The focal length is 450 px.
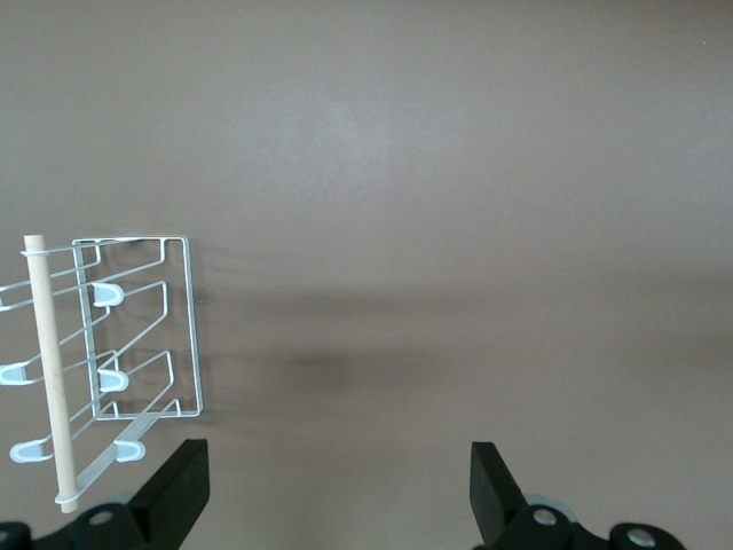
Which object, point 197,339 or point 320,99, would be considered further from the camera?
point 197,339

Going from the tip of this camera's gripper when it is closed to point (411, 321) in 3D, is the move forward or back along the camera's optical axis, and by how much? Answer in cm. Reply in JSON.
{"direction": "forward", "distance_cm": 36.5}

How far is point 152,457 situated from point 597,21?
0.723 metres

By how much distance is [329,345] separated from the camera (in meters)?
0.531

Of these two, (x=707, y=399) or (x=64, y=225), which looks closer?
(x=64, y=225)

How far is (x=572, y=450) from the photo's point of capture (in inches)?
22.52

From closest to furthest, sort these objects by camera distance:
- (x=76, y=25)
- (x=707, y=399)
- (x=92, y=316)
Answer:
1. (x=76, y=25)
2. (x=92, y=316)
3. (x=707, y=399)

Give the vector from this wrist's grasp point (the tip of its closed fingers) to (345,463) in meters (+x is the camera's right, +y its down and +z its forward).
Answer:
(-0.021, 0.171, 0.398)

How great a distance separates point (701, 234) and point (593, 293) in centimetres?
14.4

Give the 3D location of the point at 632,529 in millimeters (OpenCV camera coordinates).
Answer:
(58, 56, 98)

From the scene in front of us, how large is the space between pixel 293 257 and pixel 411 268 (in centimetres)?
13.6

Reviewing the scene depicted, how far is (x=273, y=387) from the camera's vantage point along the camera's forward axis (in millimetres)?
539

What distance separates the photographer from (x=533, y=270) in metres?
0.523

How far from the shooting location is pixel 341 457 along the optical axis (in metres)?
0.561

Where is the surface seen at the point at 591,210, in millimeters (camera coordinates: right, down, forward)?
(257, -81, 512)

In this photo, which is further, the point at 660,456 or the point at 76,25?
the point at 660,456

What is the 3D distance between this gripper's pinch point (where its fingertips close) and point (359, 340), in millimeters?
367

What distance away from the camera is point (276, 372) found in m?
0.535

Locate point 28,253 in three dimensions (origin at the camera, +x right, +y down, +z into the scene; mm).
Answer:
(-257, -20, 331)

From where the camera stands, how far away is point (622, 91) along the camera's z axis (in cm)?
48.7

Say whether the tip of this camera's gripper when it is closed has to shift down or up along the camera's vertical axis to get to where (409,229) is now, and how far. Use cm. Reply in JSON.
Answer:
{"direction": "up", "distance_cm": 12.0}

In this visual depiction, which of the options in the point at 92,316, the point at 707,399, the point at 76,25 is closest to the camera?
the point at 76,25

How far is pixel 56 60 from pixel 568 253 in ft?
1.962

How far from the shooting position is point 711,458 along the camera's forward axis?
58.3 cm

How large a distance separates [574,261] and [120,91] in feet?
1.772

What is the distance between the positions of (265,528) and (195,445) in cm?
52.0

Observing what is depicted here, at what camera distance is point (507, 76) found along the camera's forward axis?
18.87 inches
